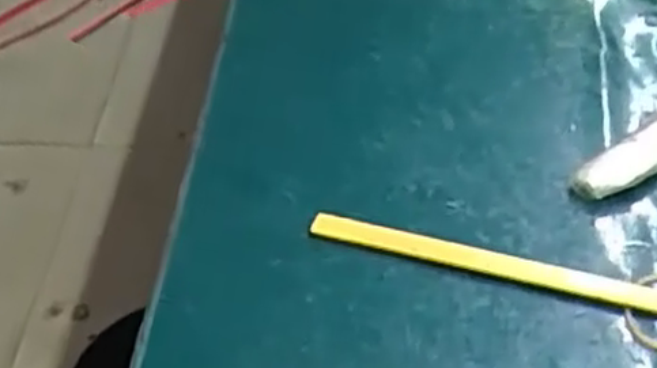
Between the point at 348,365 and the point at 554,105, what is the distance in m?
0.150

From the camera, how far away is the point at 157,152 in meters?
1.206

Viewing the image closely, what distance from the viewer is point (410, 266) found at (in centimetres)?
34.3

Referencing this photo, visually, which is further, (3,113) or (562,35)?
(3,113)

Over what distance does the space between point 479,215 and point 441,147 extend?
0.037 m

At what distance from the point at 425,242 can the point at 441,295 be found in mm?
22

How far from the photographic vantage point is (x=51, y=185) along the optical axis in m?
1.355

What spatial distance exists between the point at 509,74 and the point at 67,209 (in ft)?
3.309

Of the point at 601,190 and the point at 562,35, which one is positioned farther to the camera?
the point at 562,35

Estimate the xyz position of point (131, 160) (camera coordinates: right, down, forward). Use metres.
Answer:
(-0.244, -0.030, 1.236)

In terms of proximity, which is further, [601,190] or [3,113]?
[3,113]

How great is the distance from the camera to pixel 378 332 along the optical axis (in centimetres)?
32.7

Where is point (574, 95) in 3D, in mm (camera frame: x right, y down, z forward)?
(106, -38, 397)

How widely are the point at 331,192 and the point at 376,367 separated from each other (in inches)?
2.95

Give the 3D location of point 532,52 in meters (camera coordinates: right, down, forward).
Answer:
(0.091, -0.059, 0.415)

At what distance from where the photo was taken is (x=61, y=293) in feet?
4.098

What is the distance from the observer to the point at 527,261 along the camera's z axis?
34.0 centimetres

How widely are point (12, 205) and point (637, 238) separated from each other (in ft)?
3.754

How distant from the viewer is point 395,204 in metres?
0.362

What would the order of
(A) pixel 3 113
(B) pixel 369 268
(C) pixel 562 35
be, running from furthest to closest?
(A) pixel 3 113 → (C) pixel 562 35 → (B) pixel 369 268

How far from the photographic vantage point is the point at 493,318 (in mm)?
329

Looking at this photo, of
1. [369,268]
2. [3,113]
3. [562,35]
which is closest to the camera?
[369,268]

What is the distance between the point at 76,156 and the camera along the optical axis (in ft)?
4.438
